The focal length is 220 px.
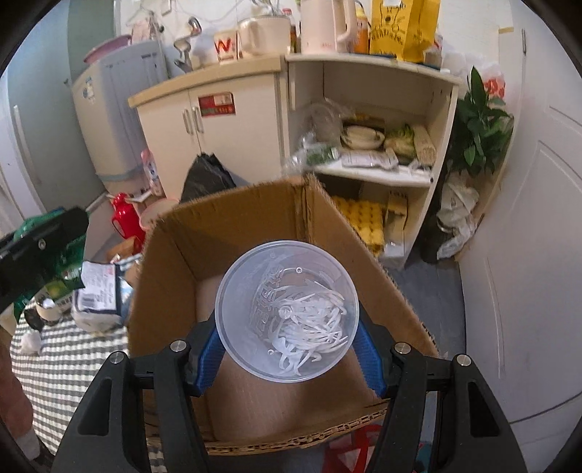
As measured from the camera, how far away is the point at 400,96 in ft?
2.270

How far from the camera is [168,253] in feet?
0.874

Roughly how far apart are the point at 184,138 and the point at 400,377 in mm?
923

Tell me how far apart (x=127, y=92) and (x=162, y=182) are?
0.517 metres

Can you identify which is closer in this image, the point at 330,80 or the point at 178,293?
the point at 178,293

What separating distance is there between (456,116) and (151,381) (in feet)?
2.771

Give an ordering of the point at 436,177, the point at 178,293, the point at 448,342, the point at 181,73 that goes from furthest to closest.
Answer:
the point at 181,73 > the point at 448,342 > the point at 436,177 > the point at 178,293

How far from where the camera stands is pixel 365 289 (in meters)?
0.213

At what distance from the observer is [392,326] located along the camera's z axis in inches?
6.91

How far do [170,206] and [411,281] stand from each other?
3.898 ft

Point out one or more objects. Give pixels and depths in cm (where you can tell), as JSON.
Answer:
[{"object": "open cardboard box", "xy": [174, 250], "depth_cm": 29.0}, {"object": "green packet", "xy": [71, 254]}, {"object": "checked cloth", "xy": [68, 360]}]

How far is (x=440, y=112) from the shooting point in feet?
1.657

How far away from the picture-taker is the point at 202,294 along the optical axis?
0.338 m

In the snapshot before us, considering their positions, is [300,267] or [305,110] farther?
[305,110]

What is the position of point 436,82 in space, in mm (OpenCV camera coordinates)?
(507, -565, 501)

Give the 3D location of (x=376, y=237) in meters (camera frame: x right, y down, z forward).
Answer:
(0.336, -0.029, 0.839)

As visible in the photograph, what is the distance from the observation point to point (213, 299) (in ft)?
1.087

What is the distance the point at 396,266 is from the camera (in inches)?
35.81
